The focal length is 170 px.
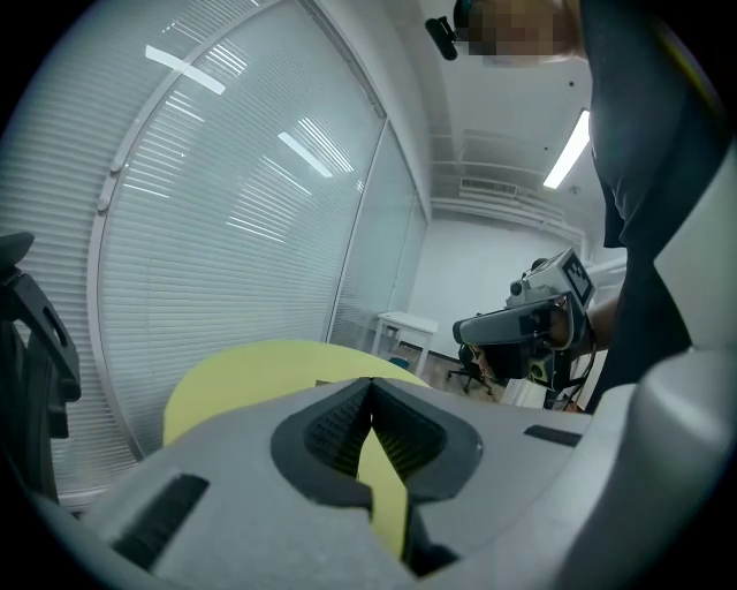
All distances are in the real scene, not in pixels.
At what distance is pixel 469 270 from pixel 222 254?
2773 mm

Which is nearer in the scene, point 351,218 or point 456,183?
point 351,218

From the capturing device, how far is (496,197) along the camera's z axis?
6.512ft

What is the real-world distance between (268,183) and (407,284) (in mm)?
2035

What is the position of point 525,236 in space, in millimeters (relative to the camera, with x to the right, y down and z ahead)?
(2398, -862, 2016)

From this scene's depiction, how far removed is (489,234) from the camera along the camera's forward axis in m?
2.24

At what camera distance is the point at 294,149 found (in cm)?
56.6

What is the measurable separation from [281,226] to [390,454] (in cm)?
76.2

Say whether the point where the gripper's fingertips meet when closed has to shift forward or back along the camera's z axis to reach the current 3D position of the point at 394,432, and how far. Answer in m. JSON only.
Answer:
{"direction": "back", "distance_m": 0.029}

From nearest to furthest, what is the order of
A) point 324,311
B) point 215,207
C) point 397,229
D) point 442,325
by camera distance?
point 215,207 → point 324,311 → point 397,229 → point 442,325

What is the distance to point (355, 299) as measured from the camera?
48.80 inches

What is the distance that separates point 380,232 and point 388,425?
1373 mm

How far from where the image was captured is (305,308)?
2.858 feet

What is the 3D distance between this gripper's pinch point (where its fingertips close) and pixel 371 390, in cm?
1.4

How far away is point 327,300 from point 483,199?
2623 millimetres

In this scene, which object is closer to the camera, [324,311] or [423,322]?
[324,311]

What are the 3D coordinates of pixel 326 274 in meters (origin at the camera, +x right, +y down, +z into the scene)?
(-0.227, -0.106, 0.954)

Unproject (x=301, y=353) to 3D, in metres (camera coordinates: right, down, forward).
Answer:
(-0.263, 0.238, 0.651)

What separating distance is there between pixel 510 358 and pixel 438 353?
2.67 meters

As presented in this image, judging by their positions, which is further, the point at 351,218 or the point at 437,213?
the point at 437,213

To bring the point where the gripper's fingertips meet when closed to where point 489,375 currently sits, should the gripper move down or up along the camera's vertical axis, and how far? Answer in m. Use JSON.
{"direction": "down", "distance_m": 0.046}

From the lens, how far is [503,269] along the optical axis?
7.089 ft

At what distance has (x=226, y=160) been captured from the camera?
1.237ft

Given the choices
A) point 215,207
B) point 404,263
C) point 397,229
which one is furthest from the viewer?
point 404,263

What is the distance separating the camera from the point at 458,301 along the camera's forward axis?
2.42 m

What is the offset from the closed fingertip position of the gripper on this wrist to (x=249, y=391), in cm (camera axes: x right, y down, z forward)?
(-30.1, 19.0, 24.2)

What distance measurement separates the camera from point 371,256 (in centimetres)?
129.9
